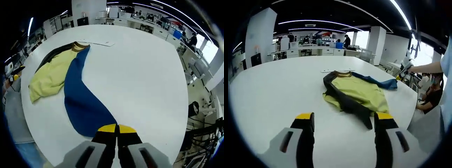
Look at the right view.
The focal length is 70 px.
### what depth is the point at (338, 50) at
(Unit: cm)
243.6

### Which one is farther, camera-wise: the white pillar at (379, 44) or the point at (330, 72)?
white pillar at (379, 44)

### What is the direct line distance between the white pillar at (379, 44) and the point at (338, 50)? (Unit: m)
2.846

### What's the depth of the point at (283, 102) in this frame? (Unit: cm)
22.0

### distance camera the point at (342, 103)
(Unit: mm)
254

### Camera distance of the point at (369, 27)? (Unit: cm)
419.9

